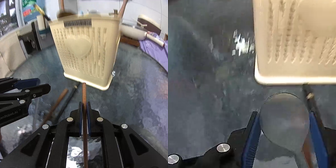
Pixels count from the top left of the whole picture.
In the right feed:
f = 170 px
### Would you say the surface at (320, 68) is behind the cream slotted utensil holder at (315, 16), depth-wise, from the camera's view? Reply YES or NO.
YES.

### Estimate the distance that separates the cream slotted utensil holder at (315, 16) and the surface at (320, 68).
About 7 cm.

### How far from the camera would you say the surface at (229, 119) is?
About 19 cm.

